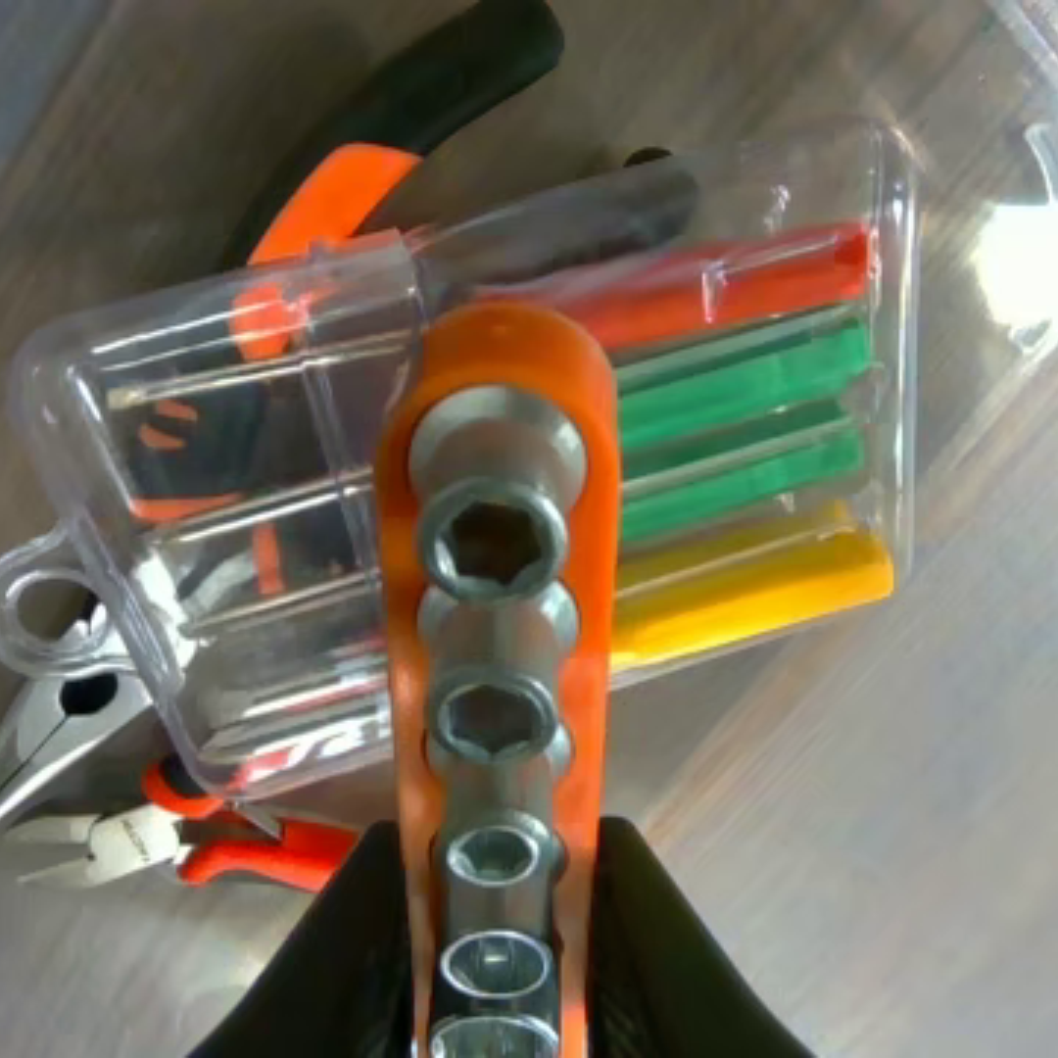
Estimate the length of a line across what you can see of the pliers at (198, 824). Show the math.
True span ≈ 5.4 cm
Endpoints: (28, 821), (336, 827)
Span in pixels = √((336 - 28)² + (827 - 821)²) = 308 px
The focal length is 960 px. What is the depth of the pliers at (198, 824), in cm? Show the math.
Distance from the camera = focal length · true span / span in pixels = 960 · 5.4 / 308 = 16.8 cm
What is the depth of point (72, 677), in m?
0.154
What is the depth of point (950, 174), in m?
0.162
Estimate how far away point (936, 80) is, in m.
0.155
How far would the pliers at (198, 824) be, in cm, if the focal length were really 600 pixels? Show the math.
Distance from the camera = focal length · true span / span in pixels = 600 · 5.4 / 308 = 10.5 cm
